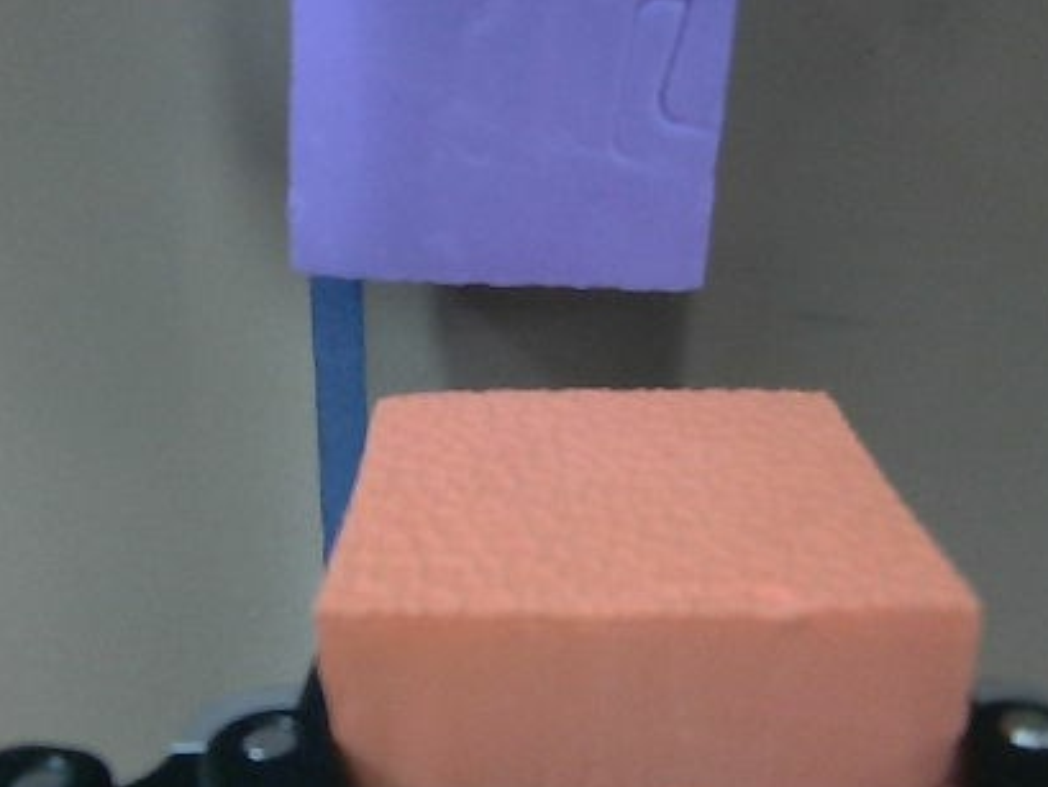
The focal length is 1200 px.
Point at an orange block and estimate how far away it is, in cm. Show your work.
Location: (649, 647)
Opposite edges: (321, 665), (972, 665)
Span in the image = 972 − 321 = 651 px
Actual span ≈ 5.8 cm
Distance from the camera = focal length × actual span / span in the image = 1200 × 5.8 / 651 = 10.7 cm
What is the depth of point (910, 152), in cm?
22.3
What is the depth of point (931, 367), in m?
0.23
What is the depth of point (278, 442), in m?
0.24
